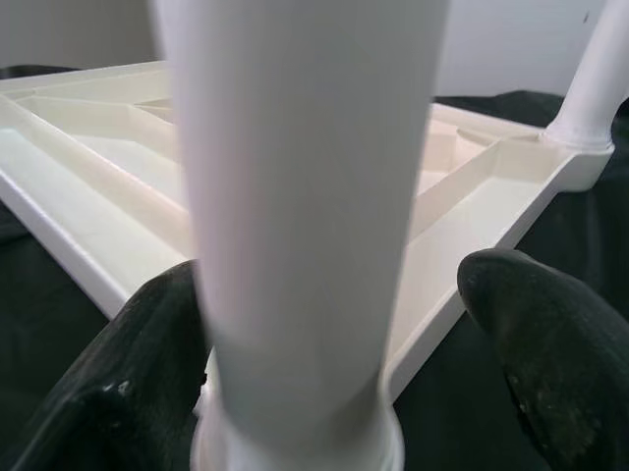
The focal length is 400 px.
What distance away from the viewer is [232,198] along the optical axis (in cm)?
5.5

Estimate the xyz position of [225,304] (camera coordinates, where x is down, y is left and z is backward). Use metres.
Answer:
(0.012, 0.014, -0.064)

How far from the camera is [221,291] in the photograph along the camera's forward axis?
0.209ft

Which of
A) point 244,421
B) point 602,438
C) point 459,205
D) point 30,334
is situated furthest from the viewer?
point 459,205

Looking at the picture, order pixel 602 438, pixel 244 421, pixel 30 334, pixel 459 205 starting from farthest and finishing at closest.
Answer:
pixel 459 205 > pixel 30 334 > pixel 244 421 > pixel 602 438

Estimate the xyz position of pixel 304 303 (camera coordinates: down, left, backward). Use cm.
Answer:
(1.1, 0.2, -6.0)

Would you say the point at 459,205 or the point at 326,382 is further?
the point at 459,205

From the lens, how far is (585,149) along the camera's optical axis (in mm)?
269

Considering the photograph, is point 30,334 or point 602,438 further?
point 30,334

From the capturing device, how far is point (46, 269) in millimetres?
185

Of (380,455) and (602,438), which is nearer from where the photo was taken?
(602,438)

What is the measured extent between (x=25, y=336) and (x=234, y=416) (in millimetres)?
126

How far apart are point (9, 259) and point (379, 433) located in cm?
19.1

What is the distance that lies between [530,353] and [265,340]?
4.5 cm

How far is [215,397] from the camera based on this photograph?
0.274 feet

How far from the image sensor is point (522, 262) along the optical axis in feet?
0.268

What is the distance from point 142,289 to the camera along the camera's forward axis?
7.5cm

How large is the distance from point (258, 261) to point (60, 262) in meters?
0.167

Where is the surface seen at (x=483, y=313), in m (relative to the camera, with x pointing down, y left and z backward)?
(0.018, -0.036, -0.085)

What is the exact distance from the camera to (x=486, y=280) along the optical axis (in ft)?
0.280

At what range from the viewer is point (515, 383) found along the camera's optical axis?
70mm

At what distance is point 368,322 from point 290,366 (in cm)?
1.5

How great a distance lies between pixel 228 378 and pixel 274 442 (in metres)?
0.017
